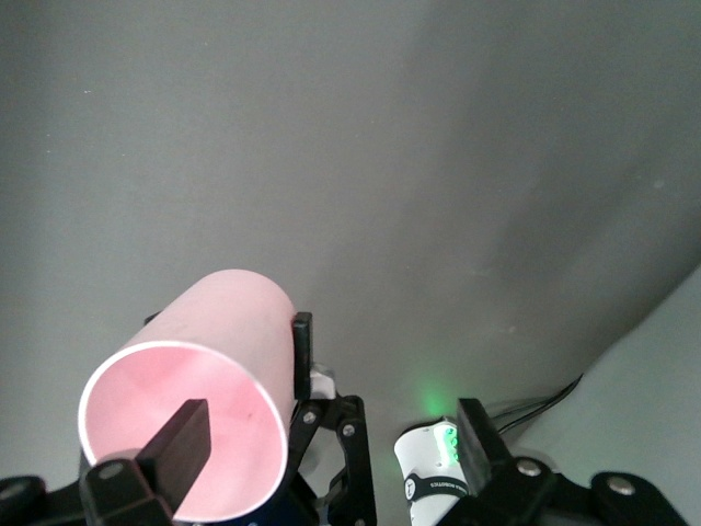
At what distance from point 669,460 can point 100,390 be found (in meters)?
0.86

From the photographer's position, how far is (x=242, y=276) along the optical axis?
192 millimetres

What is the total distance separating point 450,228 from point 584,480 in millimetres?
582

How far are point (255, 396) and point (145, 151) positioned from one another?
0.46 m

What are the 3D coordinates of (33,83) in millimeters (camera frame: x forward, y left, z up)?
(500, 381, 215)

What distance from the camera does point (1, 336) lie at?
70.3 cm

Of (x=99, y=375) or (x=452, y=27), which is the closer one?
(x=99, y=375)

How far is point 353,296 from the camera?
2.305 ft

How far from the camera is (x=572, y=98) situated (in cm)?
54.8

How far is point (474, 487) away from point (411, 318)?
2.026 ft

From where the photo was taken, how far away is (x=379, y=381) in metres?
0.82

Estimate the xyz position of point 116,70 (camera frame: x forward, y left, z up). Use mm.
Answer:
(499, 281, 231)

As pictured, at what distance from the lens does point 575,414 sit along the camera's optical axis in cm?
84.8

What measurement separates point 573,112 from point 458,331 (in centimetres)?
39.4

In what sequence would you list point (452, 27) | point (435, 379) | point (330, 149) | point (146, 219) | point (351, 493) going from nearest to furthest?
point (351, 493)
point (452, 27)
point (330, 149)
point (146, 219)
point (435, 379)

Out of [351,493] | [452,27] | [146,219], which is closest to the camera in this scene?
[351,493]

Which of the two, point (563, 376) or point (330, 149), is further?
point (563, 376)

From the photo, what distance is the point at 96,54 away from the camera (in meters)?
0.49

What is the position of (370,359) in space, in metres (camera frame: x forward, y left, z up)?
(0.787, -0.032, -0.177)

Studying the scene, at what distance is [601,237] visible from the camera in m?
0.67

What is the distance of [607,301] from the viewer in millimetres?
745

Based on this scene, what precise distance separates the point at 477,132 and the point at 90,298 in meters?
0.64

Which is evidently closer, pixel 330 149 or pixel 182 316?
pixel 182 316
